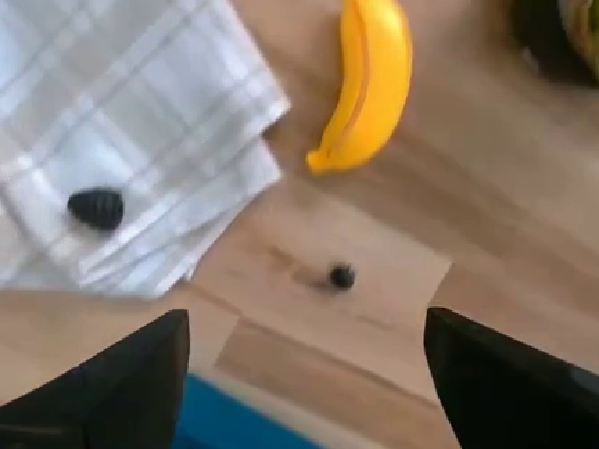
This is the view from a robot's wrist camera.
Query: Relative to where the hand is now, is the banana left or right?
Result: Right.
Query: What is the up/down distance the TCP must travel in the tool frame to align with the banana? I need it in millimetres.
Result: 77 mm up.
